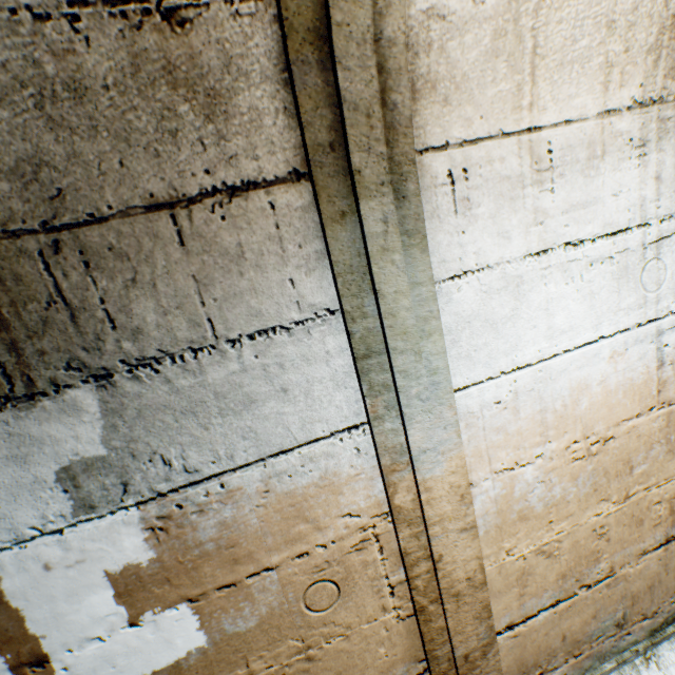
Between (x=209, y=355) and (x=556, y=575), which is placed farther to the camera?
(x=556, y=575)

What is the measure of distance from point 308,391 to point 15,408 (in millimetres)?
658

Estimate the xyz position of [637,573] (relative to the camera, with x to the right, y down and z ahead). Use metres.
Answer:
(1.23, 0.96, 1.38)

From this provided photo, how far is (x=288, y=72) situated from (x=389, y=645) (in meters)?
1.67

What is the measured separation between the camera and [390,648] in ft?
3.72

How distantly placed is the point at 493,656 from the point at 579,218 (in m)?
1.52

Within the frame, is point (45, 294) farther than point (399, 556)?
No

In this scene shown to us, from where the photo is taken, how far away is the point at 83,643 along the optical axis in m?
0.88

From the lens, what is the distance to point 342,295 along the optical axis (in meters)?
0.85

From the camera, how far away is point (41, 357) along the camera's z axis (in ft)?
2.45

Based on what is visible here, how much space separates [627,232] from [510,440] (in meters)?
0.76

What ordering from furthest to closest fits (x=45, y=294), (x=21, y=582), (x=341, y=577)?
1. (x=341, y=577)
2. (x=21, y=582)
3. (x=45, y=294)

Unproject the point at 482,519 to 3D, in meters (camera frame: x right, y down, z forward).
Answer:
(0.49, 0.61, 1.13)

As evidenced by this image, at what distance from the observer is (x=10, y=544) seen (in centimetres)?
80

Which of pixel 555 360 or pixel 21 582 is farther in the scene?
pixel 555 360

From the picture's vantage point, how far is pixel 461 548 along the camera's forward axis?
3.55 ft

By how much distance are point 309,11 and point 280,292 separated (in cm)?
56

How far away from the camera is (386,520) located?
1.04 m

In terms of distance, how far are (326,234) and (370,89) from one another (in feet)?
1.02

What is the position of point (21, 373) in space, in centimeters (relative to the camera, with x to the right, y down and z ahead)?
(-70, 8, 74)

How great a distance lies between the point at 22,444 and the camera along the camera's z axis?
767 mm

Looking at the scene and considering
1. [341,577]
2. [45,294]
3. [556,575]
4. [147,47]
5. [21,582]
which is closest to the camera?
[147,47]

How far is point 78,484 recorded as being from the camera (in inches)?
31.9
